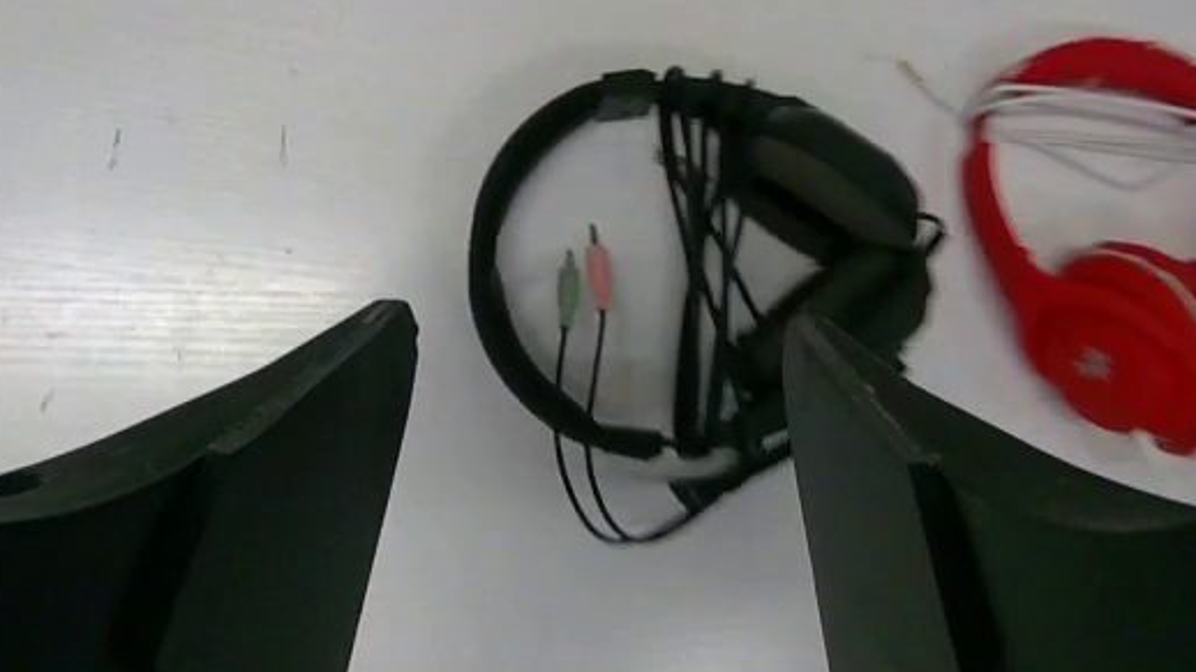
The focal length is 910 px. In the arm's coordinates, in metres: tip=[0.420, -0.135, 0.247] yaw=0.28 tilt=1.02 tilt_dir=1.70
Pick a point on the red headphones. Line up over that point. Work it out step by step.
Red headphones: pixel (1139, 275)
Where the gripper would land: (486, 332)
Error right in the picture ≈ 0.282 m
Error up in the picture ≈ 0.026 m
Picture right, in the arm's axes = (cos(yaw), sin(yaw)) = (cos(0.28), sin(0.28)) = (0.961, 0.276)
Picture up, in the arm's axes = (-sin(yaw), cos(yaw)) = (-0.276, 0.961)
Move = error right · picture right + error up · picture up = 0.282 · (0.961, 0.276) + 0.026 · (-0.276, 0.961) = (0.264, 0.103) m
Goal = tip + move = (0.420, -0.135) + (0.264, 0.103) = (0.684, -0.032) m
Distance to move = √(0.264² + 0.103²) = 0.283 m
Already lined up (within 0.02 m)? 0.283 ≥ 0.02, so no
